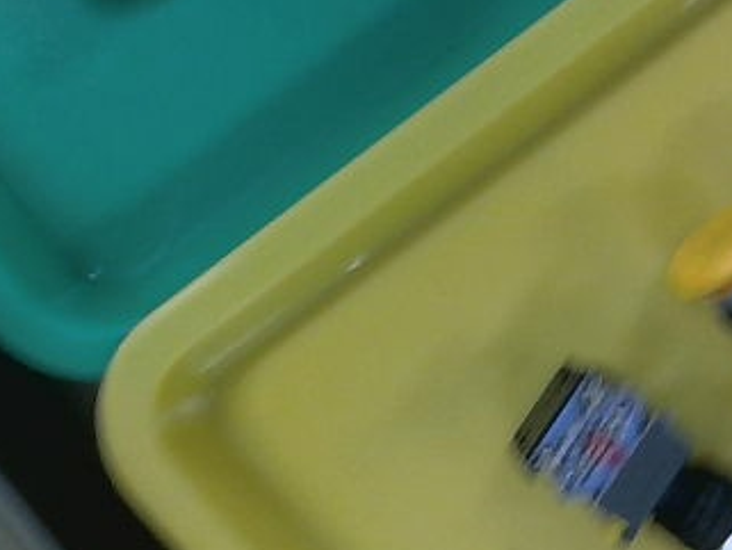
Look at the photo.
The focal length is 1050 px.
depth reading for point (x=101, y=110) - 12.2 in.
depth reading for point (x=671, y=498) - 11.5 in.
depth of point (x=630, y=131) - 12.0 in.
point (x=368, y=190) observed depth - 11.1 in.
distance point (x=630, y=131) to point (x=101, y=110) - 6.0 in.
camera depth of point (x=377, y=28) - 12.0 in.
